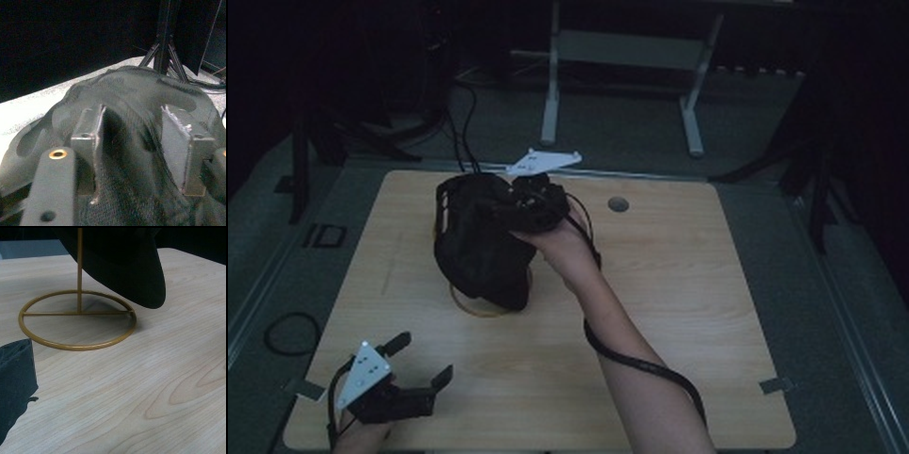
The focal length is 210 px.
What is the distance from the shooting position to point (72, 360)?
214 millimetres

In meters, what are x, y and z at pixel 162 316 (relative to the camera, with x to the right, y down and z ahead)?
(0.074, -0.036, 0.307)

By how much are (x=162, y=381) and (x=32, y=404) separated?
120 millimetres

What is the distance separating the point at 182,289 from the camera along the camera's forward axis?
410 millimetres

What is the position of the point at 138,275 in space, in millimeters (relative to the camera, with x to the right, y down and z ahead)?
(27, -68, 213)

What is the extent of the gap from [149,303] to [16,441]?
18.8 cm

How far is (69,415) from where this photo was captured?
16.2 centimetres

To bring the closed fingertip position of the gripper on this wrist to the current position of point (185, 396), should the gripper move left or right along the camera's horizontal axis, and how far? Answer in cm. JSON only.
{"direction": "right", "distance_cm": 5.7}

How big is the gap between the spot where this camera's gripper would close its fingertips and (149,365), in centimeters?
10.9

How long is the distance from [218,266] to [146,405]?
0.571 m

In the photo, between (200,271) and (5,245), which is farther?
(5,245)

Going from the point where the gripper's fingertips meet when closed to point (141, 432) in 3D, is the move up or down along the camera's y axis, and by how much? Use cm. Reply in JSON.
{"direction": "down", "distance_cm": 6.2}

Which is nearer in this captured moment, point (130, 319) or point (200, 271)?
point (130, 319)

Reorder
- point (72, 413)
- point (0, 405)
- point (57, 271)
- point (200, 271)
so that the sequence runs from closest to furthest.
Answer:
point (0, 405) < point (72, 413) < point (57, 271) < point (200, 271)

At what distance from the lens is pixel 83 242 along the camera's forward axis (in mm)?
242

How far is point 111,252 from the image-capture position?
22.2 cm

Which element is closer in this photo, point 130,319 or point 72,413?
point 72,413

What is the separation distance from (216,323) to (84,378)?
22.2cm

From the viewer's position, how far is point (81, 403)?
172 mm

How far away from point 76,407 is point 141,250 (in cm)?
15.2

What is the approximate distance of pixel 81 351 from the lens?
0.745 ft

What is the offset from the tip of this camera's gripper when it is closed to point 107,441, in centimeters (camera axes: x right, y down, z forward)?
(-1.4, 6.5, 3.4)

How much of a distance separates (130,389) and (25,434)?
0.302 ft

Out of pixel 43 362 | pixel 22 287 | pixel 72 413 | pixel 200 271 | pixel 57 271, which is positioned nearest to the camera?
pixel 72 413

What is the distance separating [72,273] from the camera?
16.97 inches

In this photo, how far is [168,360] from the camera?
22.7 cm

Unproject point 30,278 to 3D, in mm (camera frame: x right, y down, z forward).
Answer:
(-158, -120, 392)
